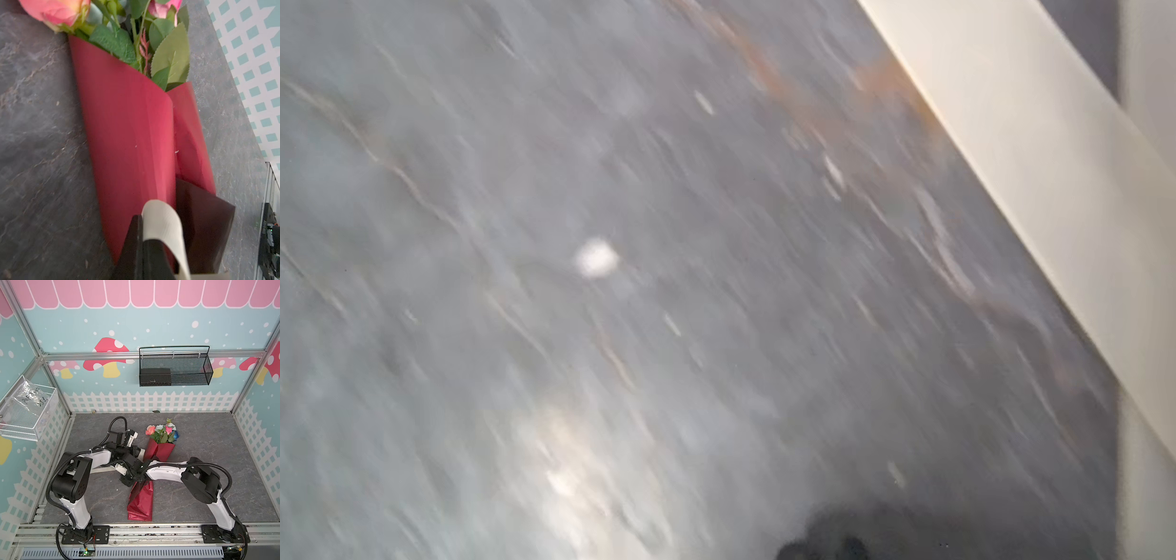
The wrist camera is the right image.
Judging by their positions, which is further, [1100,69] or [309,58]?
[309,58]

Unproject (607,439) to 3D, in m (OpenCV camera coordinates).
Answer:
(-0.019, 0.024, 0.112)

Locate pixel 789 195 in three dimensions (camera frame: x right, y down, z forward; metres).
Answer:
(0.011, -0.014, 0.107)

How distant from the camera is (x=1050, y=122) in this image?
3.81 inches

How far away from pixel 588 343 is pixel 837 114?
0.180 feet

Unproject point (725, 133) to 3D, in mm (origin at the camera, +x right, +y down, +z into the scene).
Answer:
(0, -24, 110)

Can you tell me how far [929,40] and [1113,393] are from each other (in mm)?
61

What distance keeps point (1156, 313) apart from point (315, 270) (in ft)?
0.465

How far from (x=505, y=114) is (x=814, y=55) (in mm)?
55

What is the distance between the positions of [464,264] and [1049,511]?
4.07 inches

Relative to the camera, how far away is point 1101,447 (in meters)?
0.093

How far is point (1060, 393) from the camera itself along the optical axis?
0.312 ft

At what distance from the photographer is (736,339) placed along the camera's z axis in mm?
108

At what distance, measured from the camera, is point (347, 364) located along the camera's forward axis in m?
0.123

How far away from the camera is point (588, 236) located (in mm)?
114

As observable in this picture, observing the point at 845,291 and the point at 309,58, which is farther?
the point at 309,58

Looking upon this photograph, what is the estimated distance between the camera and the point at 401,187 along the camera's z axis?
0.123 meters

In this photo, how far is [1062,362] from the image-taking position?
3.75 inches

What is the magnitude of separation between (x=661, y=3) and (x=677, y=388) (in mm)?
63

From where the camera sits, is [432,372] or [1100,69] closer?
[1100,69]

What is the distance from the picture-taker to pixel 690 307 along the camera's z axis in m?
0.110
